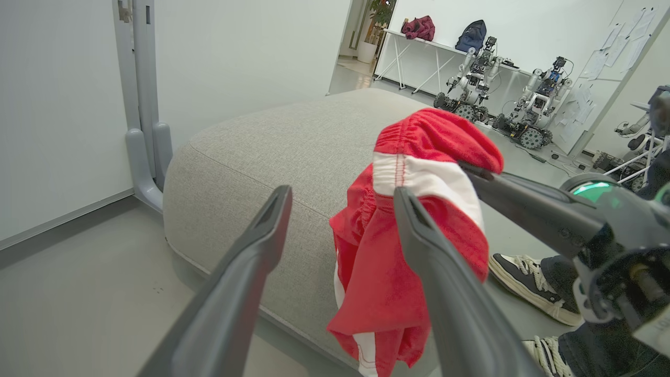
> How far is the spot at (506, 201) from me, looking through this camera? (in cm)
approximately 13.9cm
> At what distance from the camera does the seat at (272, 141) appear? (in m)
approximately 0.457m
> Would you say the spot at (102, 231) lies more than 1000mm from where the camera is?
no
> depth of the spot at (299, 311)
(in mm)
approximately 411mm
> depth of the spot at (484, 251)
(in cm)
approximately 11.5cm
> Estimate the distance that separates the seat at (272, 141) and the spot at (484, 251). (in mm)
approximately 408mm
